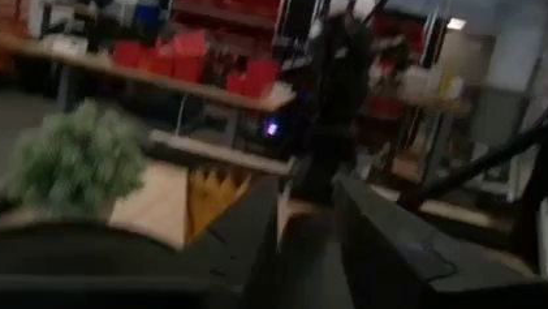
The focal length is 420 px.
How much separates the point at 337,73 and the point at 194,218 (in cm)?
29.3

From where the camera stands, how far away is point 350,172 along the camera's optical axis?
76.9 cm

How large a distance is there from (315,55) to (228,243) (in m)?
0.553

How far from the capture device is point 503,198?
2.434 metres

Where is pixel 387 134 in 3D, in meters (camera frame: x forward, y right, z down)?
(3.205, 0.861, -0.151)

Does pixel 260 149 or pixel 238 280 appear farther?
pixel 260 149

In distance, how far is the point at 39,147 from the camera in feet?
1.390

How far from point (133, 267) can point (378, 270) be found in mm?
408

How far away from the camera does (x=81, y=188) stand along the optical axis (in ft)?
1.437

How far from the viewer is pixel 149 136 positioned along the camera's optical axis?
88.4 centimetres

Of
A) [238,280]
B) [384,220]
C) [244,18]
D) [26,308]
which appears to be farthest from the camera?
[244,18]

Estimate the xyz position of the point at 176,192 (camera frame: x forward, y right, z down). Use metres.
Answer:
(0.673, -0.155, 0.059)

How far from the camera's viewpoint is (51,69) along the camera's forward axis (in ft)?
12.034

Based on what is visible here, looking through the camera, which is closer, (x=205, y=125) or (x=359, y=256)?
(x=359, y=256)

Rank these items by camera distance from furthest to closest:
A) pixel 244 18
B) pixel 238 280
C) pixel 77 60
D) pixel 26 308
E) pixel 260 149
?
pixel 244 18
pixel 260 149
pixel 77 60
pixel 238 280
pixel 26 308

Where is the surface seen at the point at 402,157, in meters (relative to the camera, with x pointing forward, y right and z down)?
(3.225, 0.984, 0.017)

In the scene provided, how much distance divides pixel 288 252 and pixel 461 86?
182.1cm

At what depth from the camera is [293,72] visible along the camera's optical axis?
2.030 feet

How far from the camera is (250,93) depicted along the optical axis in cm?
218.3

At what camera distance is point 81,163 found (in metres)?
0.436

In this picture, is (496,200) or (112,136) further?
(496,200)

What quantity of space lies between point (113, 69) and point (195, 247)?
2345mm

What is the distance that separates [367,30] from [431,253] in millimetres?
556
